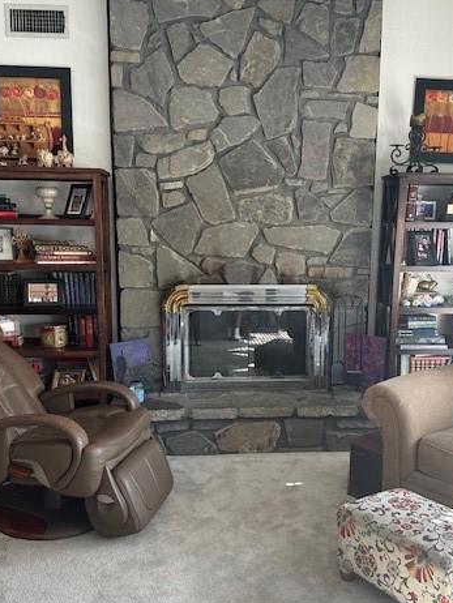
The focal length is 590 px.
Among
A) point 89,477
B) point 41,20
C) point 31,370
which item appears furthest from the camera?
point 41,20

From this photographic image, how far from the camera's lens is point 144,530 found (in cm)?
266

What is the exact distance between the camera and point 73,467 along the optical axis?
7.95ft

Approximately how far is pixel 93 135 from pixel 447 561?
10.8ft

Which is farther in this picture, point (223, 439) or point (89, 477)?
point (223, 439)

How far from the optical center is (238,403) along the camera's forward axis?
12.0ft

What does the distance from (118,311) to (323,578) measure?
2.35 metres

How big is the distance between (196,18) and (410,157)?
1631 millimetres

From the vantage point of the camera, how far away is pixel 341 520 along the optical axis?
2236 mm

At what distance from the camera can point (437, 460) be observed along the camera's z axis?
254 cm

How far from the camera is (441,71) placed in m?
4.05

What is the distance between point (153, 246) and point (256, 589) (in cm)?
238

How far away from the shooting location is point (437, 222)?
3843 millimetres

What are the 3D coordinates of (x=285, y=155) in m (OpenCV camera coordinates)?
(0.39, -0.97, 3.97)

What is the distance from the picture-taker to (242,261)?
159 inches

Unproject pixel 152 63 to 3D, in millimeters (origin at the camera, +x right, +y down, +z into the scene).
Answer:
(-473, -1517, 3852)

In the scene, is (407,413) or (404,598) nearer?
(404,598)

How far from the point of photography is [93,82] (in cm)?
395

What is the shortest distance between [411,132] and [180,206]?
157 cm

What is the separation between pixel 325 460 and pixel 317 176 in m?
1.86

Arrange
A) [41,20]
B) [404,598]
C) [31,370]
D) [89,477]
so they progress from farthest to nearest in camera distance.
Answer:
[41,20] > [31,370] > [89,477] > [404,598]

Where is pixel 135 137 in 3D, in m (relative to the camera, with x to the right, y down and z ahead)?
(-0.59, -1.06, 3.90)

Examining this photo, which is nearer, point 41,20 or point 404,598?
point 404,598
